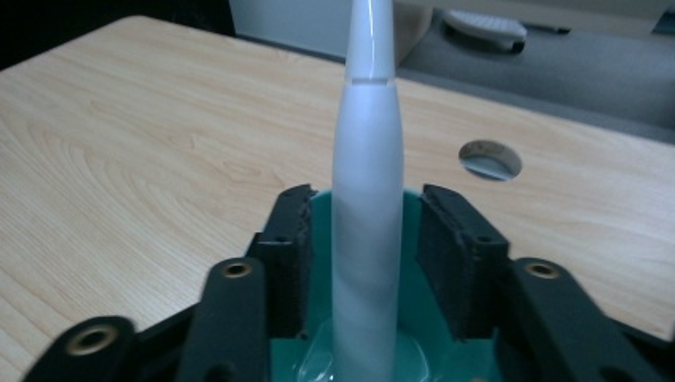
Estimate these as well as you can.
1. Quick one: depth of pixel (481, 315)?
7.1 cm
2. Quick one: depth of the cup at (319, 350)?
18.1 cm
3. Quick one: depth of pixel (529, 58)?
150.9 cm
4. Quick one: depth of pixel (134, 37)?
46.5 cm
5. Quick one: depth of pixel (538, 126)?
31.1 cm
